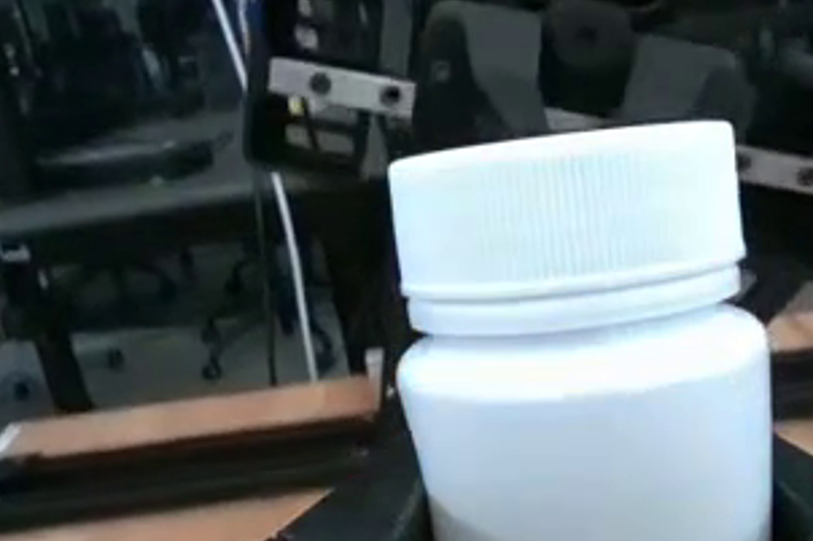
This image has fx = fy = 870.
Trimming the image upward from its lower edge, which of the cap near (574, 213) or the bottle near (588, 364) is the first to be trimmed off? The bottle.
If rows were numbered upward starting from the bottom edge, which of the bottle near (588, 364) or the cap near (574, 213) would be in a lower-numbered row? The bottle.
